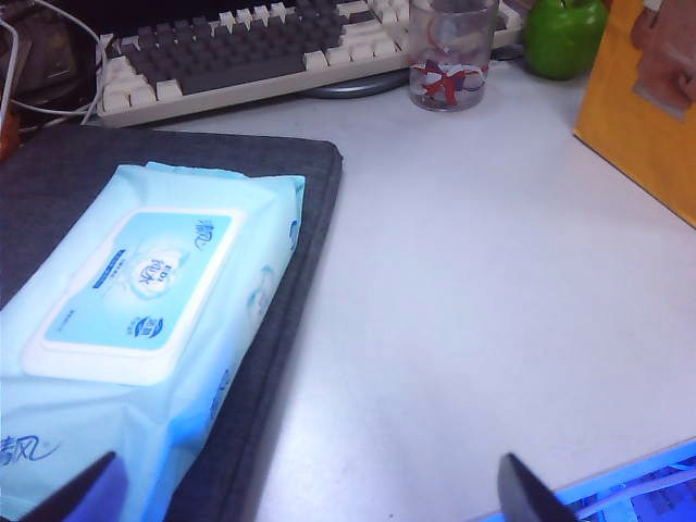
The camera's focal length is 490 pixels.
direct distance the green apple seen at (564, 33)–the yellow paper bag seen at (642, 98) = 6 inches
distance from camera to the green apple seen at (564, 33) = 18 inches
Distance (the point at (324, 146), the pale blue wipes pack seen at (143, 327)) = 9 inches
